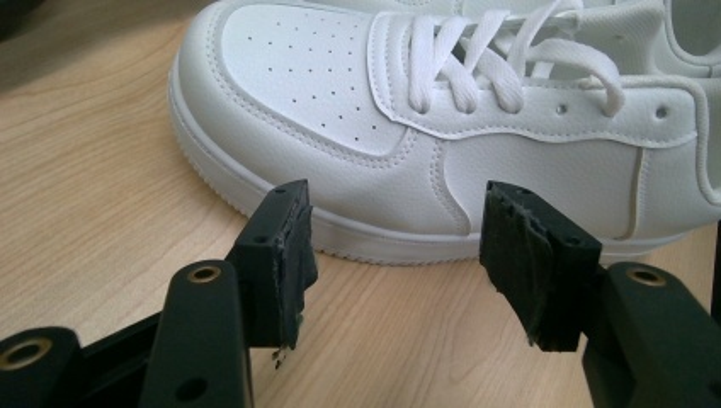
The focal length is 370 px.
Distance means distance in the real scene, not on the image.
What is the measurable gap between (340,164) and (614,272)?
0.089 meters

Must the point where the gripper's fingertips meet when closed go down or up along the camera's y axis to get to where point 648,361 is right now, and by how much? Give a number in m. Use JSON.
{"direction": "down", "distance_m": 0.020}

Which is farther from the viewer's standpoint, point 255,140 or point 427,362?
point 427,362

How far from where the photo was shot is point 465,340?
0.170 metres

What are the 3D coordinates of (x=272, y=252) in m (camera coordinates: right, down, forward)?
(-0.017, 0.009, 0.072)

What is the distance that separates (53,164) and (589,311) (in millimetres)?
190

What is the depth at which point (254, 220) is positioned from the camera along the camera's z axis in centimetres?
8.2

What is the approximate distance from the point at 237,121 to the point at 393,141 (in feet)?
0.186

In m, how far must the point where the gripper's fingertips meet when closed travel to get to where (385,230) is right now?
0.039

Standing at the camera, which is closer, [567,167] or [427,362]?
[567,167]

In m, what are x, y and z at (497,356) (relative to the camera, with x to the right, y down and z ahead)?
(0.064, 0.071, 0.172)

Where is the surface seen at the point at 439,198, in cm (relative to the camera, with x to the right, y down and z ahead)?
(3.0, -0.2, 14.3)

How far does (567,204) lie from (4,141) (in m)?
0.225

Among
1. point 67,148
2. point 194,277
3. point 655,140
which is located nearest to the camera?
point 194,277

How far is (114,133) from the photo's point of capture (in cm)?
16.2

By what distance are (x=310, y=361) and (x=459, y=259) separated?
0.286ft

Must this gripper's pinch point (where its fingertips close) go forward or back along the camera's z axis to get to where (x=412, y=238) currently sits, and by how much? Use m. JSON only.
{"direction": "forward", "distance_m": 0.041}

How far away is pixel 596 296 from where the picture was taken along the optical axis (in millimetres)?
69

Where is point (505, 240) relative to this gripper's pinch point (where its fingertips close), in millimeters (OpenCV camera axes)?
(25, 7, -24)

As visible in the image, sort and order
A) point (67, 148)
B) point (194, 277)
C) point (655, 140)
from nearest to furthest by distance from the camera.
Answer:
point (194, 277)
point (655, 140)
point (67, 148)

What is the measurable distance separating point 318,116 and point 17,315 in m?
0.123

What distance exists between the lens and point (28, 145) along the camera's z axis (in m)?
0.149

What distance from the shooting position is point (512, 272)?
8.6 centimetres

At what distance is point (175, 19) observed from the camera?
0.657 feet

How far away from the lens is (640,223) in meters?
0.154

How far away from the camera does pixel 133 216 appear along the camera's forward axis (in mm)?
149
